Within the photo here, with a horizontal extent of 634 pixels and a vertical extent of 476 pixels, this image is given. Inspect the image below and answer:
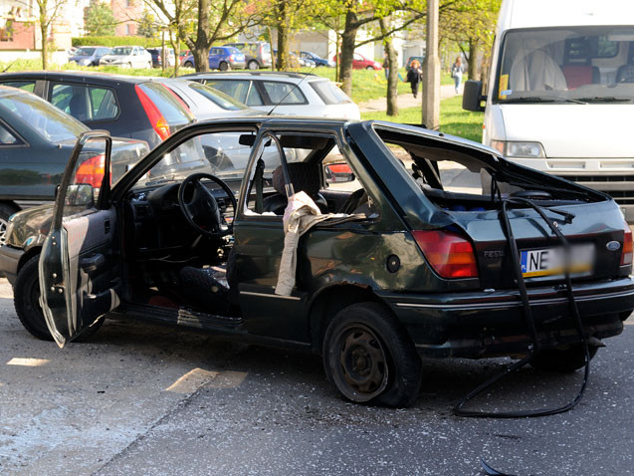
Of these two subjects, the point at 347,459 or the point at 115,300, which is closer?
the point at 347,459

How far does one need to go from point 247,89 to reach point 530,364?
10.1 meters

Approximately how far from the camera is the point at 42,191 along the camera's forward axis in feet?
29.0

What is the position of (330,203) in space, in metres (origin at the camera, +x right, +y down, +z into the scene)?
(0.09, -0.23, 6.63)

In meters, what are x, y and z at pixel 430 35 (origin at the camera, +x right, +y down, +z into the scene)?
(1.97, -3.52, 17.46)

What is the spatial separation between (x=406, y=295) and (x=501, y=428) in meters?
0.80

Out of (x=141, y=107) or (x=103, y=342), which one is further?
(x=141, y=107)

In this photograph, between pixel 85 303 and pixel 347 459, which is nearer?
pixel 347 459

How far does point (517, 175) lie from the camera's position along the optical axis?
618cm

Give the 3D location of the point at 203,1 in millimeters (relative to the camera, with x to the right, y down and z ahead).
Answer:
(-2221, -4627, 19709)

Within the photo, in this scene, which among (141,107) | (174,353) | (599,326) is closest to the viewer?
(599,326)

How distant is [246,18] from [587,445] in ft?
60.9

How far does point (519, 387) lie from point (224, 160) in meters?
5.21

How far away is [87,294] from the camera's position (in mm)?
5933

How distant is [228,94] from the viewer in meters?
15.5

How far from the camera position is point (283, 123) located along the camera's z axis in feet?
18.7

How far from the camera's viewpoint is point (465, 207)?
6103mm

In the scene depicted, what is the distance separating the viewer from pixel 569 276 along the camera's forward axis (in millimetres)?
5223

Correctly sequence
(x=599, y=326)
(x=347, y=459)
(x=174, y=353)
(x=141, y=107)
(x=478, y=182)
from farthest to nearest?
(x=478, y=182), (x=141, y=107), (x=174, y=353), (x=599, y=326), (x=347, y=459)

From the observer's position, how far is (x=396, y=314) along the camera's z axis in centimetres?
504

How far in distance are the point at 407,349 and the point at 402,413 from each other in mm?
347

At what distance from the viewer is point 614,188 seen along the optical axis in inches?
387

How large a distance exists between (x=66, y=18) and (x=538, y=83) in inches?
2276
